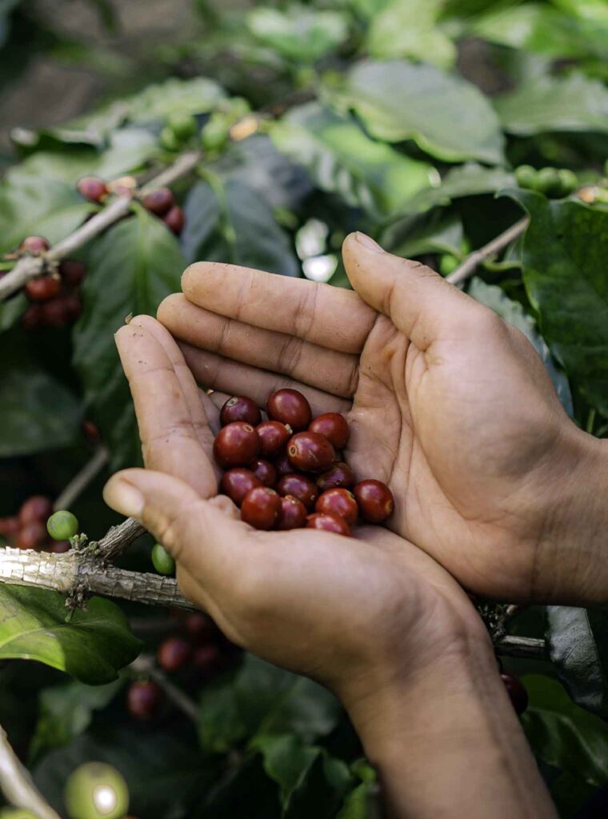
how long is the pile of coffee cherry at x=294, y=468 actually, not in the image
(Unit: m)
0.065 m.

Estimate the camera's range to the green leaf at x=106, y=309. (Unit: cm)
43.7 cm.

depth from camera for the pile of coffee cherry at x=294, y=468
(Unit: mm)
398 mm.

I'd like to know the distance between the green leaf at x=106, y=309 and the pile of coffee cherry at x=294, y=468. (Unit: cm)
10.3 cm.

